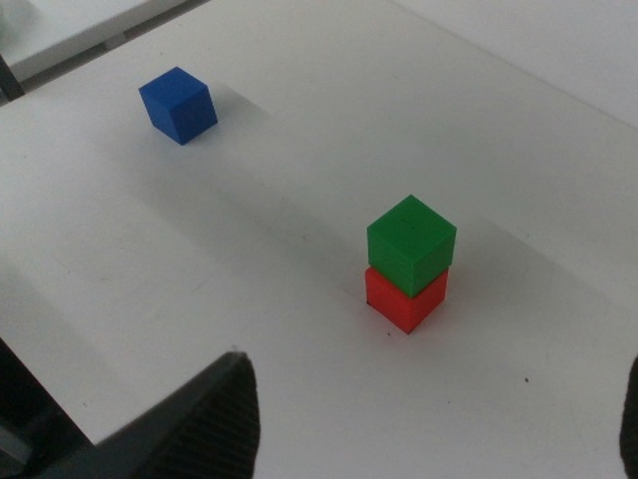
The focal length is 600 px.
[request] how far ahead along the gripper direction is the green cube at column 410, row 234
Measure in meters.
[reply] 0.327 m more.
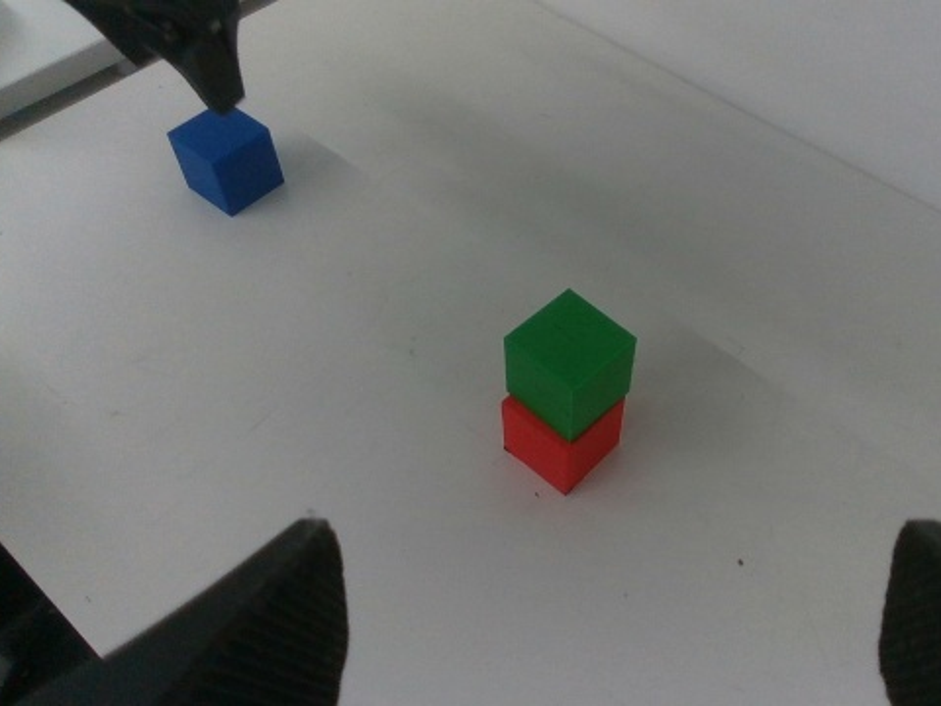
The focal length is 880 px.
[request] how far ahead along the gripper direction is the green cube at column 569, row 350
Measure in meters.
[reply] 0.326 m more.
